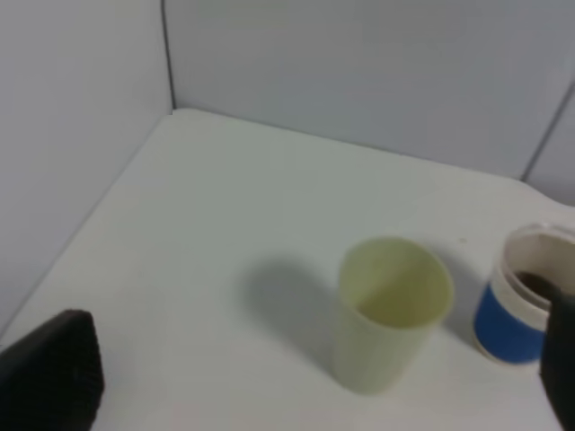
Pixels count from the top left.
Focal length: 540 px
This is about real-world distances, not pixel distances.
Going straight from pixel [69, 306] to pixel [536, 341] covers 33.5 cm.
Pixel [379, 360] appears at a camera distance of 34.3 cm.
The z-distance from the camera to pixel [536, 341] is 36.8 cm.
